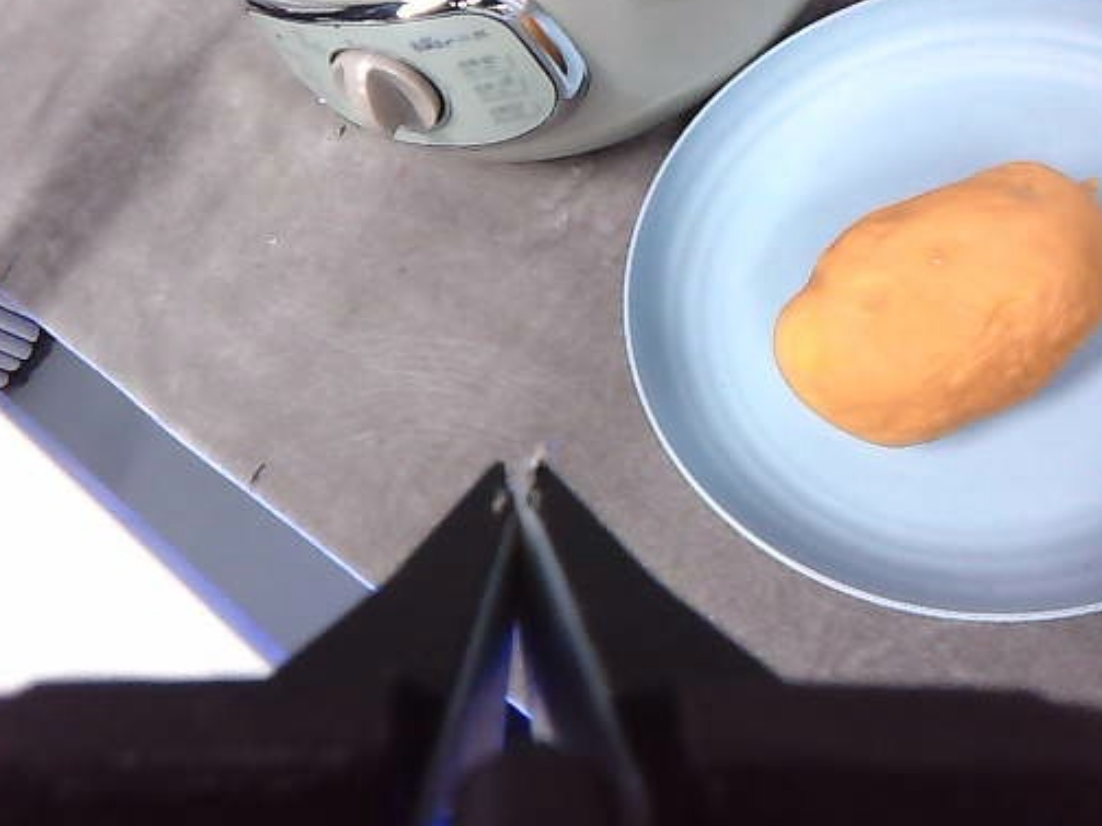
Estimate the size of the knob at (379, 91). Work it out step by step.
Real size ≈ 3.8 cm
Endpoints: (334, 74), (440, 115)
Size in pixels = √((440 - 334)² + (115 - 74)²) = 114 px
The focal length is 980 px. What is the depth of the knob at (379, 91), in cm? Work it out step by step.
Depth = focal length · real size / size in pixels = 980 · 3.8 / 114 = 32.7 cm
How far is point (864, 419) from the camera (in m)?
0.270
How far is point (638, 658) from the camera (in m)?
0.083
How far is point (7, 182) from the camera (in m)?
0.555
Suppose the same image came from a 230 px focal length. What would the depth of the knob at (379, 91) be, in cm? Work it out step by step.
Depth = focal length · real size / size in pixels = 230 · 3.8 / 114 = 7.7 cm
